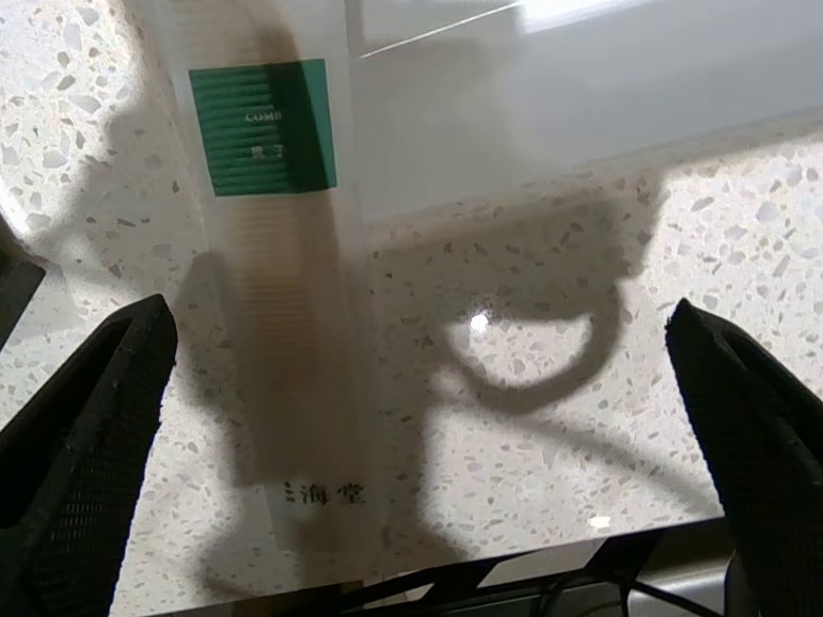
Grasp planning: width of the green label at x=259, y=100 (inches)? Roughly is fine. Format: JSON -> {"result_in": 1}
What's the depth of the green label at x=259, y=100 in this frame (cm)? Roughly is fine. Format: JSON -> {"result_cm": 15}
